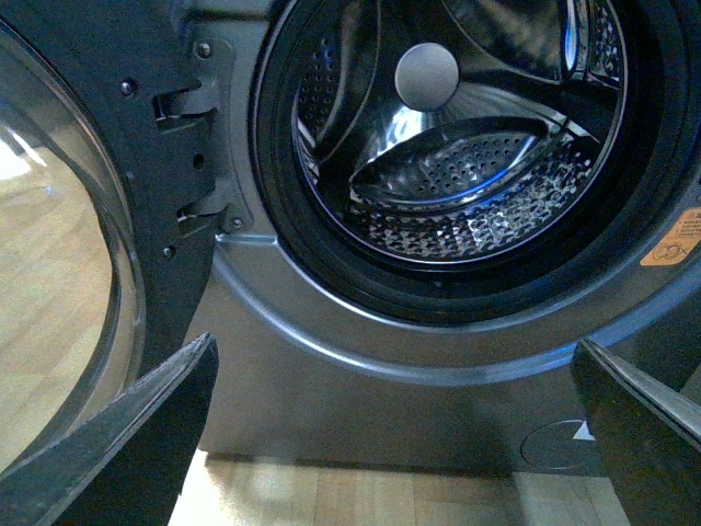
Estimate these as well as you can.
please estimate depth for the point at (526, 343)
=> 48 centimeters
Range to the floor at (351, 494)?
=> 61 centimeters
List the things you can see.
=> A washing machine with an open door, a metal drum, a rubber door seal, door hinges, an orange label, a wooden floor and two gripper fingers.
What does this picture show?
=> It shows a close view of an open front-loading washing machine with an empty-looking metal drum, seen from between two gripper fingers.
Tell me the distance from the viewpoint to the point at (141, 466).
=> 7 centimeters
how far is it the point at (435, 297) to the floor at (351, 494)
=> 32 centimeters
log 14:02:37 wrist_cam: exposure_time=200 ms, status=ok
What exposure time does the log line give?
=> The log line gives an exposure time of 200 ms.
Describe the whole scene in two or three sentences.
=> A dark grey front-loading washing machine stands on a light wooden floor with its round door swung open to the left. The shiny metal drum inside looks empty, and there is an orange label on the right side of the front. Two dark gripper fingers reach in from the lower corners of the view.
